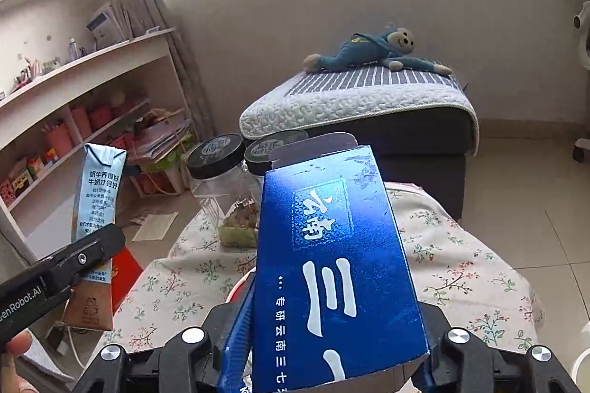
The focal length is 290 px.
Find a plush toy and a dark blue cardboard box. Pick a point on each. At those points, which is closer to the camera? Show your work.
Plush toy: at (366, 50), depth: about 79.8 cm
Dark blue cardboard box: at (333, 259), depth: about 9.9 cm
Compare the depths: 9.9 < 79.8
Closer to the camera: dark blue cardboard box
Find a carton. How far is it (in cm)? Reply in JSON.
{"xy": [100, 202], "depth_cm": 13.5}
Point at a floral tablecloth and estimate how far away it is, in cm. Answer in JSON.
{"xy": [470, 278], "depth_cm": 33.5}
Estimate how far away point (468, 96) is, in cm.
106.3
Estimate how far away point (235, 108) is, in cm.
131.4
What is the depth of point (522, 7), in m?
0.752
